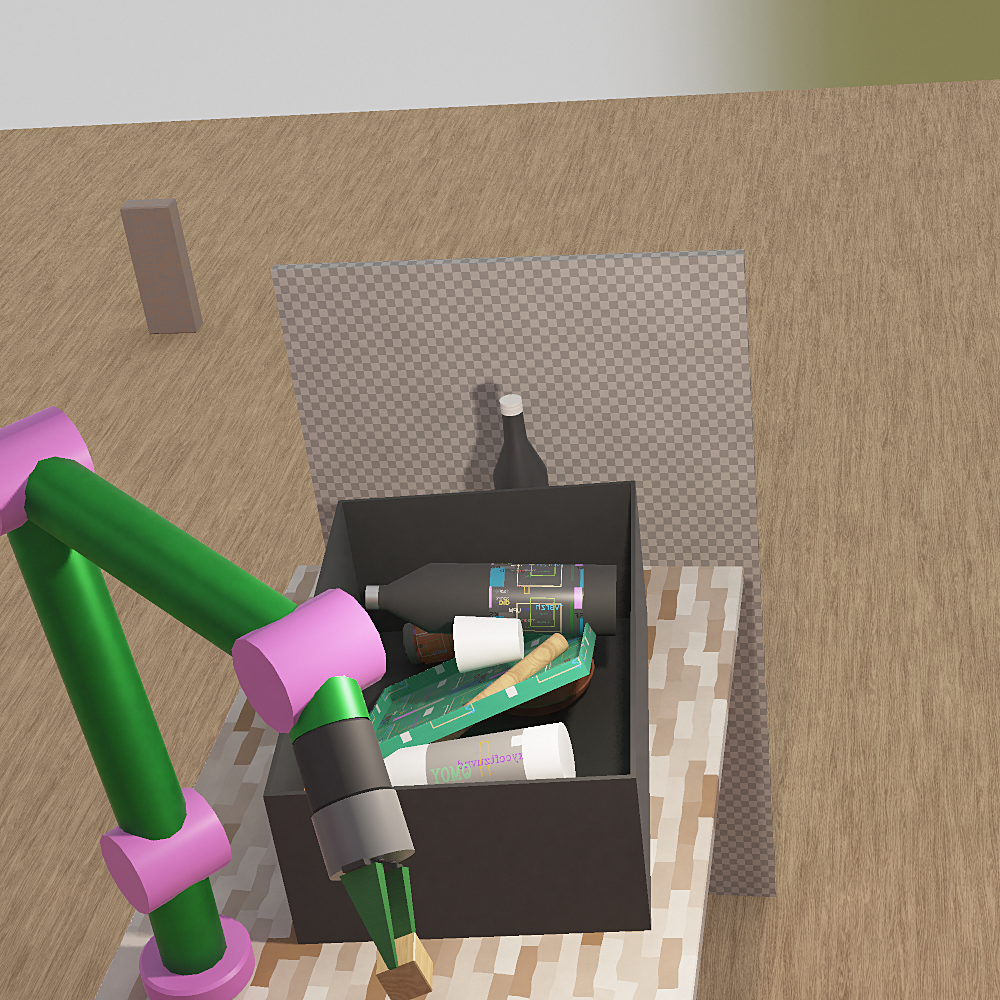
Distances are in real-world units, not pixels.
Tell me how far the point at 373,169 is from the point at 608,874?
181.56 inches

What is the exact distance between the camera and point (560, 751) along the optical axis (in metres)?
2.001

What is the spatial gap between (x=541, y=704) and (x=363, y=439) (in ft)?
1.994

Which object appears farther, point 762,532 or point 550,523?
point 762,532

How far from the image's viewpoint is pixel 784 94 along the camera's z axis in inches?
255.40

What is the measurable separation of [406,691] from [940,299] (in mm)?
2992

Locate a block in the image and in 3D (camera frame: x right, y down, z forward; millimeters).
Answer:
(407, 971), at (-78, 400, 1572)

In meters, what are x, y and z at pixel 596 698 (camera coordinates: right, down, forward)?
(0.126, 0.259, 2.416)

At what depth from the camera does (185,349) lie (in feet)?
17.371

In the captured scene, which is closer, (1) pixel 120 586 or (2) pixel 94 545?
(2) pixel 94 545

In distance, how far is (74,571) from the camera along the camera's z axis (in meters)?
1.829

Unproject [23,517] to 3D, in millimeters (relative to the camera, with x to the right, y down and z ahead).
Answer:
(-459, 17, 1788)

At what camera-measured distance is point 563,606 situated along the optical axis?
2.260m

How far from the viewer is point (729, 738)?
3.014 metres

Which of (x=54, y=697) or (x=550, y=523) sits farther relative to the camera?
(x=54, y=697)

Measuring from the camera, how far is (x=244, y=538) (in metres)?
4.382

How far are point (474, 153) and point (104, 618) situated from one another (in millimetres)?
4685

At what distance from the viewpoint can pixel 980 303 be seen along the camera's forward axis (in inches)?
195.65

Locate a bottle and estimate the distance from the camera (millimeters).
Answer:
(504, 596), 2265 millimeters
